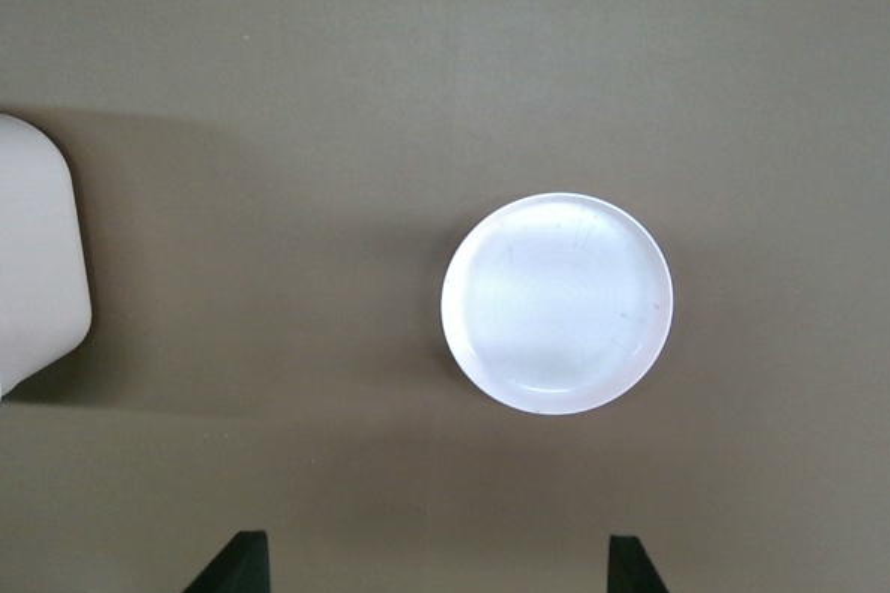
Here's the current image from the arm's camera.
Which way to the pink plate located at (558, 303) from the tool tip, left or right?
right

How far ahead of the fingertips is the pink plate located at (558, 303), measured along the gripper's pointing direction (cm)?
32.5

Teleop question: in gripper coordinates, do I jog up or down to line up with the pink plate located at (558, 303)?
up

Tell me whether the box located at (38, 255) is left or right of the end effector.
left

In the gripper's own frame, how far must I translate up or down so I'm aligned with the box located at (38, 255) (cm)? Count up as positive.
9.0

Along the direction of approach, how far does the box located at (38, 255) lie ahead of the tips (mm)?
269

